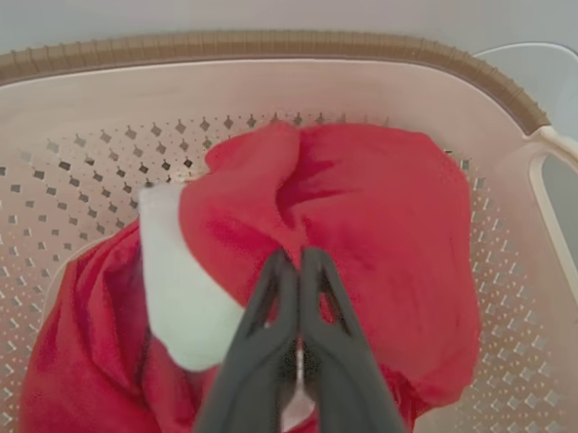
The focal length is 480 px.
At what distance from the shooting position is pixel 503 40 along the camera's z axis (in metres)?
0.26

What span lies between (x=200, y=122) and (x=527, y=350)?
0.20 meters

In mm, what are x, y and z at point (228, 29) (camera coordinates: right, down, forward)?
(-28, -89, 230)

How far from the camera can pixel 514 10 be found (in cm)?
23.5

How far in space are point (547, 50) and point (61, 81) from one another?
26.3cm

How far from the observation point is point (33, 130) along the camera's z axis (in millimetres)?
249

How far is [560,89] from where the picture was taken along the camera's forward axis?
12.03 inches

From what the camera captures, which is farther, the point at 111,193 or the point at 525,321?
the point at 111,193

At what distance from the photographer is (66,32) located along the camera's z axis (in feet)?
0.72

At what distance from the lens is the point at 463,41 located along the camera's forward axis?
25.3 cm

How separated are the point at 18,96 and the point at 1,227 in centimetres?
7.8

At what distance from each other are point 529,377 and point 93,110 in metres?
0.24

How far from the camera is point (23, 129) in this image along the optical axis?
0.25 metres

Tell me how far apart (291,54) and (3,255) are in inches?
7.55

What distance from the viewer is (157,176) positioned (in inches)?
11.19

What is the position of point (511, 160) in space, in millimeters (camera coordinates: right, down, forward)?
(100, -25, 208)

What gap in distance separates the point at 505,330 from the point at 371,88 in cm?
13.3

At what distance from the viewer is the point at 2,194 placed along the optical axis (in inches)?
10.38

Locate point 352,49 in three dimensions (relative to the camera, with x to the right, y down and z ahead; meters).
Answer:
(0.032, -0.083, 0.235)
